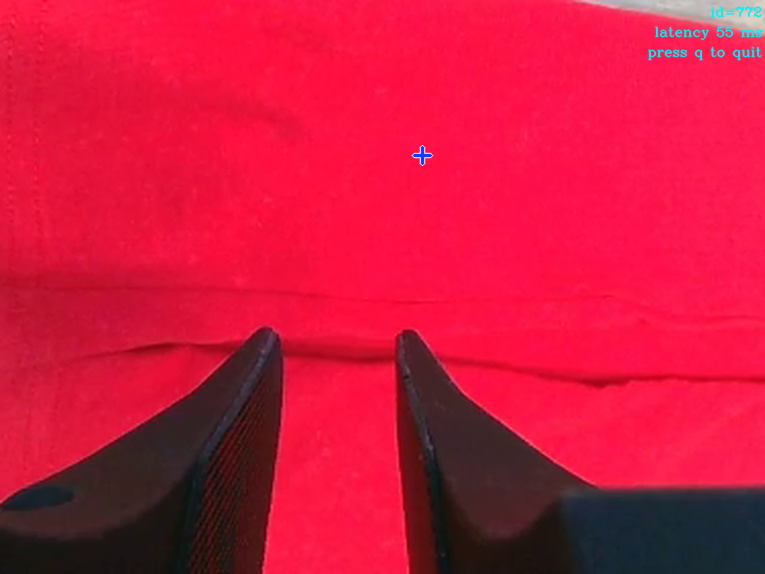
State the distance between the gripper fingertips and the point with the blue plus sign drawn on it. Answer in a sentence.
The distance from the fingertips to the point with the blue plus sign drawn on it is 92 millimetres.
